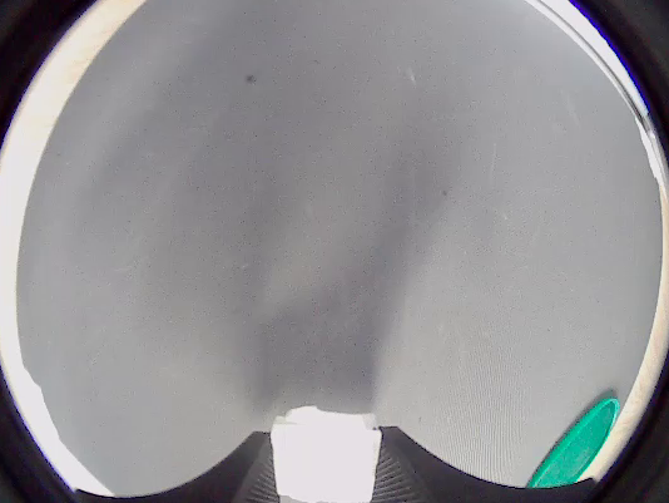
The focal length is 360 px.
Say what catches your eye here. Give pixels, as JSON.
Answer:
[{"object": "white terminal", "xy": [326, 455]}]

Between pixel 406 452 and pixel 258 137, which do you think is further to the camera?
pixel 258 137

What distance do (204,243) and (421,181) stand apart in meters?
0.06

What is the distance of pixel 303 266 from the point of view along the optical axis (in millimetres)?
95

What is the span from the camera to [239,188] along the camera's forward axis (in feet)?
0.31

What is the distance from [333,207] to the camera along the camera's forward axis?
96 mm

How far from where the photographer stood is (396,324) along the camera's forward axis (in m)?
0.10

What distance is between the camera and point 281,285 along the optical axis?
0.10m

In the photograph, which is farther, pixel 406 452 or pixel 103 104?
pixel 103 104

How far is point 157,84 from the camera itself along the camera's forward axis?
3.76 inches

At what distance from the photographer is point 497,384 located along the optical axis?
0.10 m

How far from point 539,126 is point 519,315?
2.74 inches

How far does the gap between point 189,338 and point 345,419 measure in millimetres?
51

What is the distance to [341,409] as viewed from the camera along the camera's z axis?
0.308 ft

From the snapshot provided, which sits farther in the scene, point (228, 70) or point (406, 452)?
point (228, 70)

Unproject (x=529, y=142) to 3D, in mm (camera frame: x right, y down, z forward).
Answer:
(68, -39, 99)

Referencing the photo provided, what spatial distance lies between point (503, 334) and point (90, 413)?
0.17 m

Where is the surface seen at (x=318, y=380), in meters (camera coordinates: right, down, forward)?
(-0.004, 0.036, 0.094)
